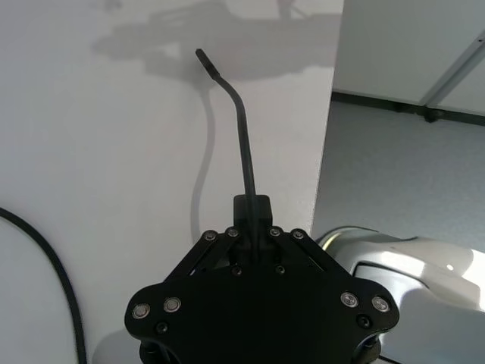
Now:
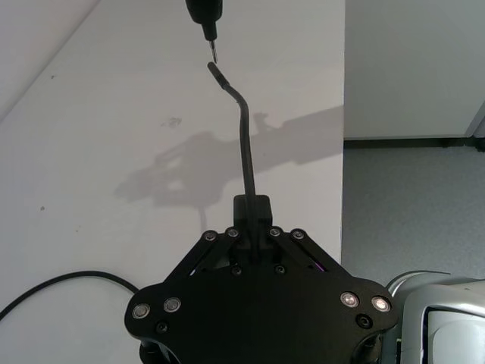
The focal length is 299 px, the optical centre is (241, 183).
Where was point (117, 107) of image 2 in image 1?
out of view
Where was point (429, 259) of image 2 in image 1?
[362, 216]
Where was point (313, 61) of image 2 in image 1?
out of view
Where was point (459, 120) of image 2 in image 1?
[419, 86]
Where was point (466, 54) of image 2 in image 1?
[448, 15]
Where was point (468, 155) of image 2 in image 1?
[416, 123]
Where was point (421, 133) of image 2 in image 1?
[382, 93]
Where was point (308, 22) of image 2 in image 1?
out of view
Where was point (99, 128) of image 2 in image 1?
out of view
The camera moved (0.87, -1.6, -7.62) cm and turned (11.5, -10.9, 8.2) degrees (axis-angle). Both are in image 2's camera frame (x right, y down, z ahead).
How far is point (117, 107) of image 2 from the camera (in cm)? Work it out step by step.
Match in image 1: out of view, so can't triangulate
Depth by eye ~ 46.2 cm
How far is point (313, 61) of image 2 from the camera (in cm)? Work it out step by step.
Match in image 1: out of view, so can't triangulate
Depth by eye ~ 44.6 cm
